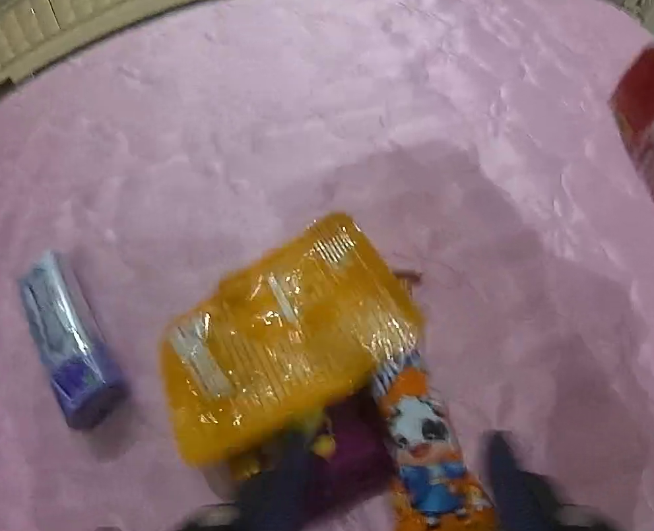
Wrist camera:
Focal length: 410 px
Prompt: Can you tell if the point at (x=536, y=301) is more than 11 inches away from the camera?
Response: No

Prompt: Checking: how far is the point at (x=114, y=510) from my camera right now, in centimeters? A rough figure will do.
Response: About 12 centimeters.

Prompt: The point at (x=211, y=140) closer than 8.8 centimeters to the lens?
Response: No

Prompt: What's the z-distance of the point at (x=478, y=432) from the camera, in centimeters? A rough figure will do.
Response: Roughly 13 centimeters.

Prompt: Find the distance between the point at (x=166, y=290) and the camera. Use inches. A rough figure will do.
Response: It's roughly 6 inches from the lens.

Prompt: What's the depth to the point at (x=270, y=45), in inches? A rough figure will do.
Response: Its depth is about 10 inches.

